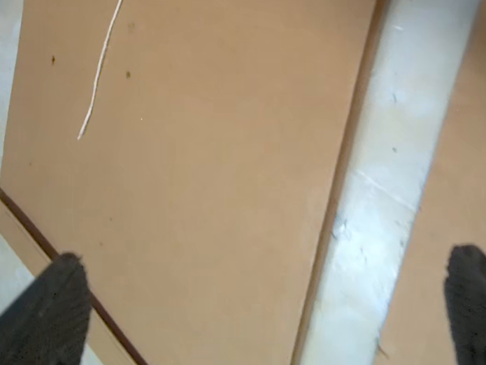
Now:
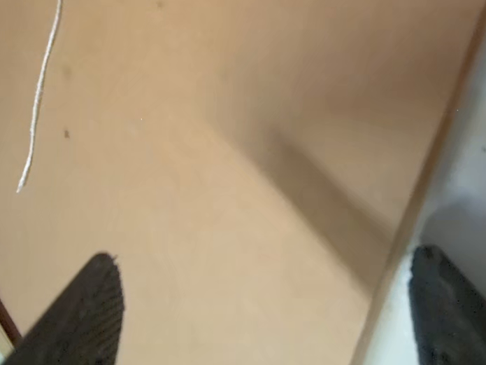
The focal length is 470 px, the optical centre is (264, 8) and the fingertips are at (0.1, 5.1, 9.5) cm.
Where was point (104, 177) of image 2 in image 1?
[161, 98]
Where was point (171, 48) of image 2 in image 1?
out of view
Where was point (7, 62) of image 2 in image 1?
[73, 36]
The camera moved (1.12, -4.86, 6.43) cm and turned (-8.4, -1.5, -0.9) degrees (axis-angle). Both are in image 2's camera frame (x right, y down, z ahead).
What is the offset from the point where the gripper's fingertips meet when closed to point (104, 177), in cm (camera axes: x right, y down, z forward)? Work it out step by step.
In image 1: (161, 98)
Lens distortion: small
Corrected for the turn = (161, 98) rotated by (8.4, 1.5, 0.9) degrees = (175, 26)
Parallax in y = 26 - 177 = -151 px
Pixels from centre = 26 - 8 = 18 px
Depth = (focal length × move down - pixels from centre × move ahead) / parallax = (470 × (-4.86) - 18 × 6.43) / (-151) = (-2284.2 - 115.74) / (-151) = -2399.94 / (-151) = 15.9 cm
Right of the camera ≈ -5.4 cm
Down from the camera ≈ 5.3 cm
Offset = (right, down, depth) - fingertips = (-5.4, 5.3, 15.9) - (0.1, 5.1, 9.5) = (-5.5, 0.2, 6.4) cm
Between the fingers? no
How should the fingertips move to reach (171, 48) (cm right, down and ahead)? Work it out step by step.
In image 1: out of view, so can't triangulate
Estimated depth ≈ 13.6 cm
Right of the camera = (x - centre x) × depth / focal length = (171 - 264) × 13.6 / 470 = -2.7 cm
Down from the camera = (y - centre y) × depth / focal length = (48 - 8) × 13.6 / 470 = 1.2 cm
Offset = (right, down, depth) - fingertips = (-2.7, 1.2, 13.6) - (0.1, 5.1, 9.5) = (-2.8, -3.9, 4.1) cm
Between the fingers? no
